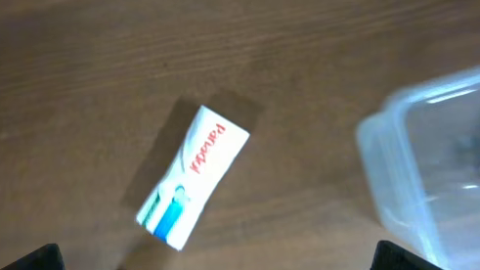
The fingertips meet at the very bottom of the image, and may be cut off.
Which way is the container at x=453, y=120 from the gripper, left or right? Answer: right
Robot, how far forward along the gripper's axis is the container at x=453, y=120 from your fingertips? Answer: roughly 0.205 meters
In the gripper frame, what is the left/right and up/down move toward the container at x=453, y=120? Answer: 0.217 meters to the right and 0.035 meters down
